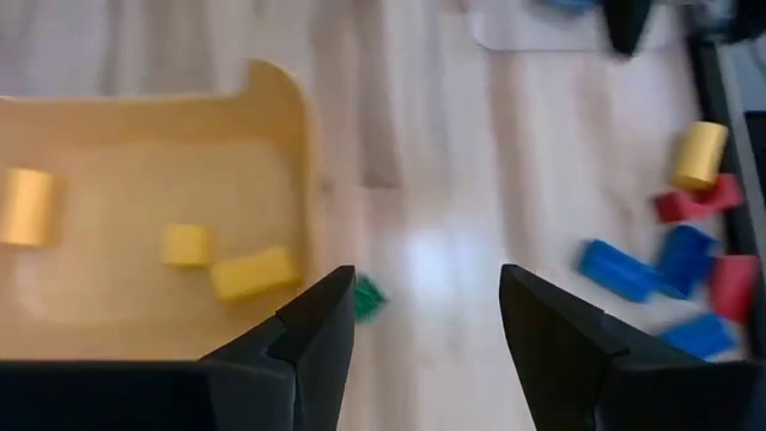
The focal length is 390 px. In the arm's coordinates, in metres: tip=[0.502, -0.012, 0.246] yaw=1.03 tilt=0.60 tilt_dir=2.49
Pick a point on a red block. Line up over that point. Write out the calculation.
Red block: pixel (735, 267)
Where the gripper would land: (380, 300)
Error right in the image ~ 0.326 m
Error up in the image ~ 0.032 m
Image right, in the arm's axes = (cos(yaw), sin(yaw)) = (cos(1.03), sin(1.03)) = (0.515, 0.857)
Image up, in the arm's axes = (-sin(yaw), cos(yaw)) = (-0.857, 0.515)
Move = error right * image right + error up * image up = 0.326 * (0.515, 0.857) + 0.032 * (-0.857, 0.515) = (0.140, 0.296) m
New position = tip + move = (0.502, -0.012) + (0.140, 0.296) = (0.642, 0.284) m
Distance to move = sqrt(0.140**2 + 0.296**2) = 0.327 m
Lined up before the move (within 0.02 m)? 0.327 >= 0.02, so no
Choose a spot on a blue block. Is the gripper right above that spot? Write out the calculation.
Blue block: pixel (626, 275)
Where the gripper would land: (380, 300)
Error right in the image ~ 0.220 m
Error up in the image ~ 0.022 m
Image right, in the arm's axes = (cos(yaw), sin(yaw)) = (cos(1.03), sin(1.03)) = (0.515, 0.857)
Image up, in the arm's axes = (-sin(yaw), cos(yaw)) = (-0.857, 0.515)
Move = error right * image right + error up * image up = 0.220 * (0.515, 0.857) + 0.022 * (-0.857, 0.515) = (0.094, 0.200) m
New position = tip + move = (0.502, -0.012) + (0.094, 0.200) = (0.596, 0.188) m
Distance to move = sqrt(0.094**2 + 0.200**2) = 0.221 m
Lined up (within 0.02 m)? 0.221 >= 0.02, so no
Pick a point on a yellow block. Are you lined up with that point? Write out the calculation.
Yellow block: pixel (245, 275)
Where the gripper would land: (380, 300)
Error right in the image ~ -0.107 m
Error up in the image ~ 0.017 m
Image right, in the arm's axes = (cos(yaw), sin(yaw)) = (cos(1.03), sin(1.03)) = (0.515, 0.857)
Image up, in the arm's axes = (-sin(yaw), cos(yaw)) = (-0.857, 0.515)
Move = error right * image right + error up * image up = -0.107 * (0.515, 0.857) + 0.017 * (-0.857, 0.515) = (-0.070, -0.083) m
New position = tip + move = (0.502, -0.012) + (-0.070, -0.083) = (0.432, -0.095) m
Distance to move = sqrt((-0.070)**2 + (-0.083)**2) = 0.109 m
Lined up (within 0.02 m)? 0.109 >= 0.02, so no
